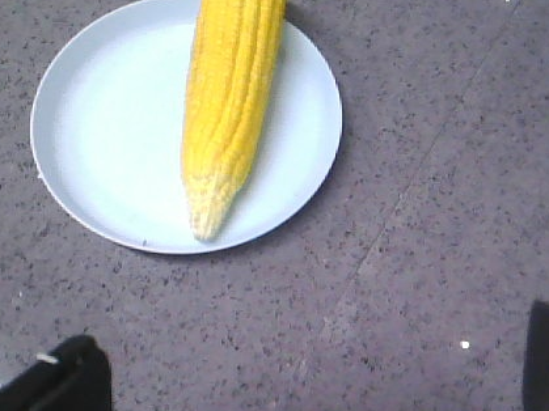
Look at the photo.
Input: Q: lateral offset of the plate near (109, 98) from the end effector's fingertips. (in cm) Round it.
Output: Left 13cm.
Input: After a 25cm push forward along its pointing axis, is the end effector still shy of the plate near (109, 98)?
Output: Yes.
